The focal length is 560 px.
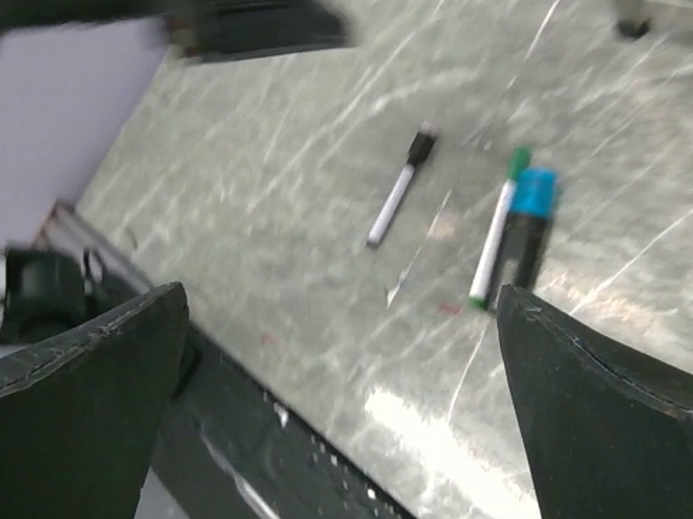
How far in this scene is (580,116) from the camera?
39.0 centimetres

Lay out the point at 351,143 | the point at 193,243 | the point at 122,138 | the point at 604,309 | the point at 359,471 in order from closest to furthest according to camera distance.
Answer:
the point at 604,309 → the point at 359,471 → the point at 351,143 → the point at 193,243 → the point at 122,138

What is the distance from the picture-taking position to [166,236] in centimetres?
61.6

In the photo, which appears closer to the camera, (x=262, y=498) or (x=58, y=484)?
(x=58, y=484)

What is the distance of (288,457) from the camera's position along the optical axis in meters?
0.44

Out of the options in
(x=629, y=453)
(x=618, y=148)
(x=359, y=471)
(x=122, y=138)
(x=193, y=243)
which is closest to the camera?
(x=629, y=453)

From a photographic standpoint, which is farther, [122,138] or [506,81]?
[122,138]

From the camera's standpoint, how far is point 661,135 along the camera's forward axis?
0.35 metres

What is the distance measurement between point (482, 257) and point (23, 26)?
30.7 cm

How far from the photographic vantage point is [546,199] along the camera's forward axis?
0.37m

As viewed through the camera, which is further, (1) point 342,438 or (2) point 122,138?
(2) point 122,138

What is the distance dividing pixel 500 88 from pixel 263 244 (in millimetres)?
252

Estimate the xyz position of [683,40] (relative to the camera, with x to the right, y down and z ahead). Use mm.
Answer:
(230, -149, 365)

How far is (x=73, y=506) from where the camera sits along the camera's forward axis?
97 millimetres

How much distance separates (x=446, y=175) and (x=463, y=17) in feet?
0.50

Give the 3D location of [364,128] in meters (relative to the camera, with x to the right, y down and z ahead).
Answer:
(0.016, -0.119, 0.502)

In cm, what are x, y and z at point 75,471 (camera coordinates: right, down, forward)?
(-4.6, 3.6, 9.7)

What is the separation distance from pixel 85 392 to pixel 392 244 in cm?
35.8

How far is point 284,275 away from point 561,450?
0.41 m

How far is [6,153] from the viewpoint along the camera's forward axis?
69.7 centimetres

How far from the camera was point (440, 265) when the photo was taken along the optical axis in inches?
16.41

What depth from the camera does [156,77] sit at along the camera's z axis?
74.0cm

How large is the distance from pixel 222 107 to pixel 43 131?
25.9 cm
